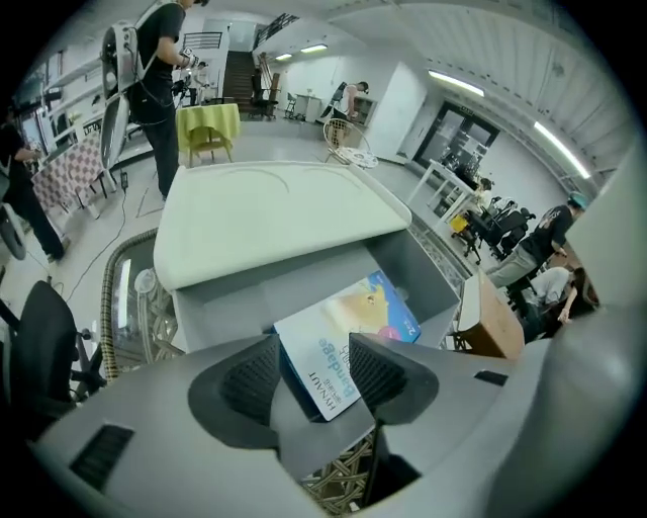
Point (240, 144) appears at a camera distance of 201.2 cm.
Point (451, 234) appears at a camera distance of 204.9 cm.
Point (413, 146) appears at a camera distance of 368.0 cm.
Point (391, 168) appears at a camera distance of 325.8 cm.
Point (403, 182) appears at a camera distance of 280.2 cm.
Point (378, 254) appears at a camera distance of 21.8 cm.
